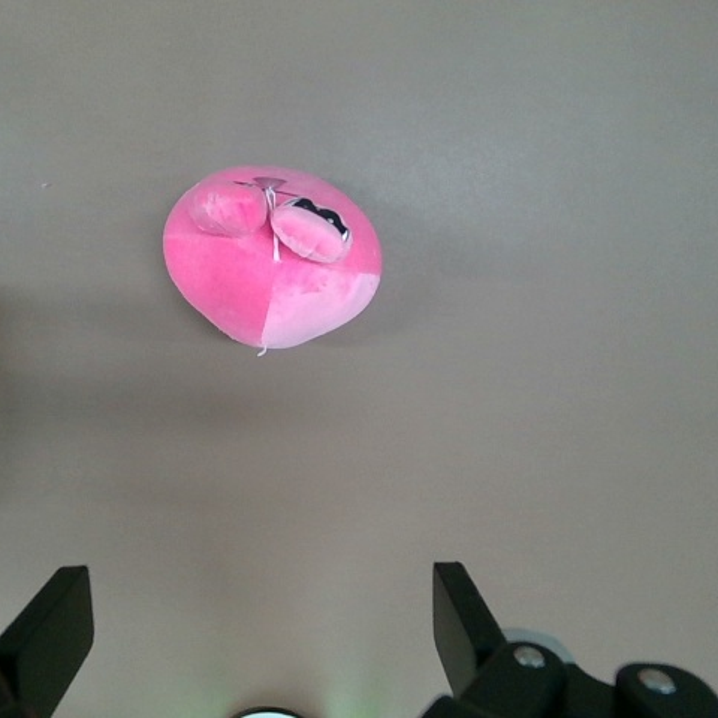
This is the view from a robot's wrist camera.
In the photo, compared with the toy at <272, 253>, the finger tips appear lower.
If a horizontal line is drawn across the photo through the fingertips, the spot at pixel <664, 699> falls below it.
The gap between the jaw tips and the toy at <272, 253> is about 11.5 inches.
